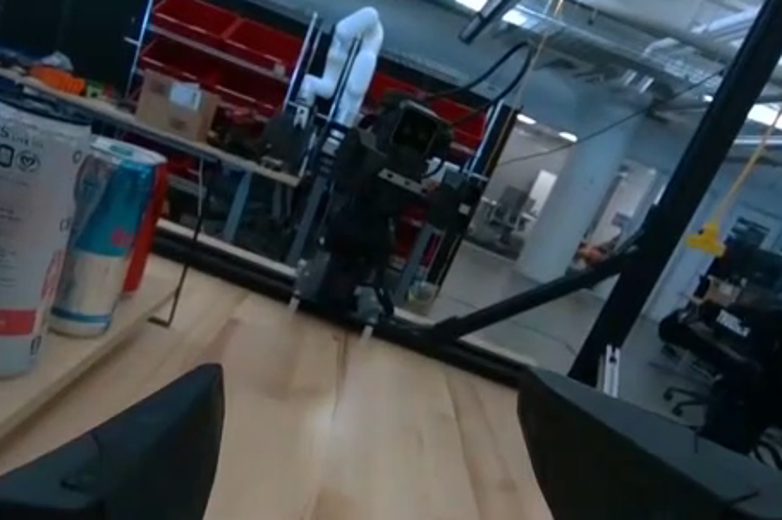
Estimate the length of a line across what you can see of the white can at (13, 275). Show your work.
Actual span: about 15.7 cm
Opposite edges: (1, 377), (37, 96)
Span in pixels = sqrt((37 - 1)^2 + (377 - 96)^2) = 283 px
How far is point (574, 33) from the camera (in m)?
4.457
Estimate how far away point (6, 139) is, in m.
0.271
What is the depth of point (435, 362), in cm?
76.0
